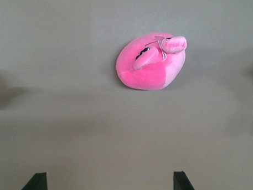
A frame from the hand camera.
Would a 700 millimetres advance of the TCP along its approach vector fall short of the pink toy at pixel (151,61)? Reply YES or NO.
NO
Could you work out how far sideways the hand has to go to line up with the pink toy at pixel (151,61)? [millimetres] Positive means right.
74
